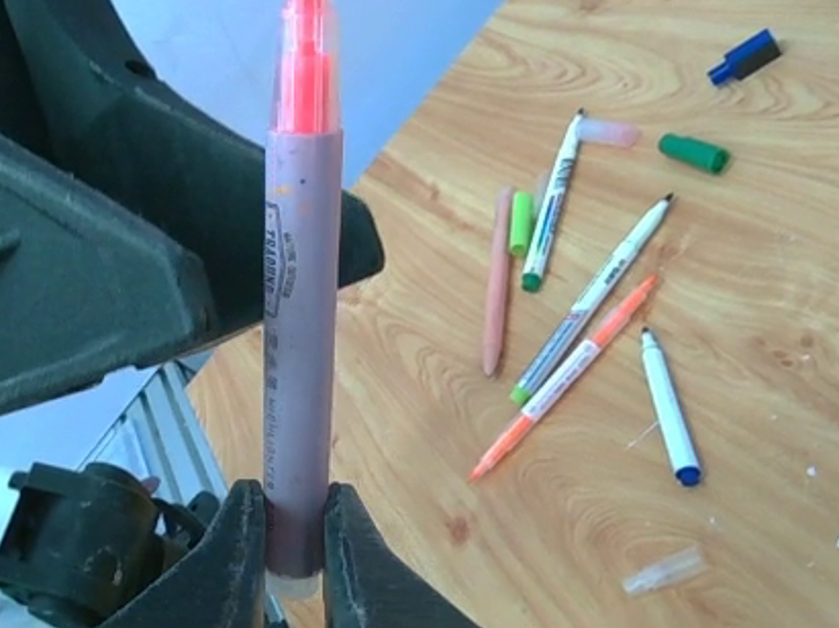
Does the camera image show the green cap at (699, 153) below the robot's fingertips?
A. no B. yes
A
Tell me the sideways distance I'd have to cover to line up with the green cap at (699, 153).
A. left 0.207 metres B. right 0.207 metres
B
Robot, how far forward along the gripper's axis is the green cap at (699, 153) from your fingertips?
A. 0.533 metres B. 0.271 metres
B
